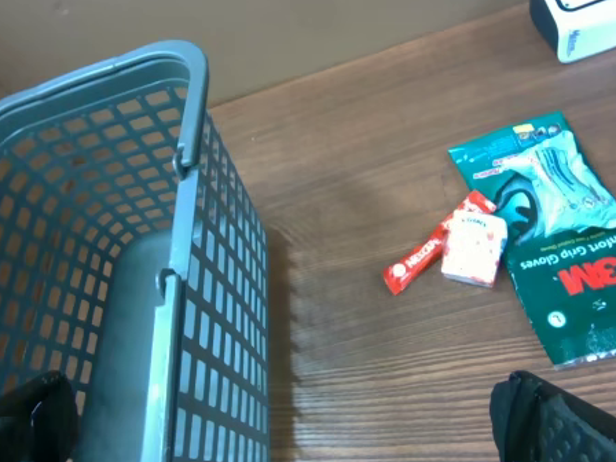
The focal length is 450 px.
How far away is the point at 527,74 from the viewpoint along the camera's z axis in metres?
0.623

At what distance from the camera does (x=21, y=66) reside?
27.50 inches

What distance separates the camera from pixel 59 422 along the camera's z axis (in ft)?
0.286

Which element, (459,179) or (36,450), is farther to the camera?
(459,179)

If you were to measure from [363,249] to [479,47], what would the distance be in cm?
37.1

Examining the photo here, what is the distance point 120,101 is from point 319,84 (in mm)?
377

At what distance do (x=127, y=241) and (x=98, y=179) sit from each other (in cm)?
13.1

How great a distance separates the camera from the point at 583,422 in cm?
7.2

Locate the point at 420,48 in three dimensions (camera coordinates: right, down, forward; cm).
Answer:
(17.7, -28.9, 71.6)

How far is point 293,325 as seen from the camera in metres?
0.537

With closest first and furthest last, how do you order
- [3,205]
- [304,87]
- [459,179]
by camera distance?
[3,205] → [459,179] → [304,87]

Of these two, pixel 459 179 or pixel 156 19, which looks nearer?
pixel 459 179

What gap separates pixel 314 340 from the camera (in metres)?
0.520

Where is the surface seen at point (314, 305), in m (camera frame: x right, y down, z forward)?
(0.007, 0.091, 0.542)

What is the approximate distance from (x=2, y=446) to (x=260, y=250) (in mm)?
460

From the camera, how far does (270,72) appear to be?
76.1 centimetres

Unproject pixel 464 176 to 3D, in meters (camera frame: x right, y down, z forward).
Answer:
(0.192, -0.067, 0.559)

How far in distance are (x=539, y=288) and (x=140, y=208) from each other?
0.498m

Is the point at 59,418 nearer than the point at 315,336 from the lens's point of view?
Yes

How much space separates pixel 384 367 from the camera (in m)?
0.479

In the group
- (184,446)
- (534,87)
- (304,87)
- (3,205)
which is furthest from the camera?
(304,87)

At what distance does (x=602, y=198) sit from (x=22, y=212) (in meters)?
0.634

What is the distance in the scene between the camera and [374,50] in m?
0.746
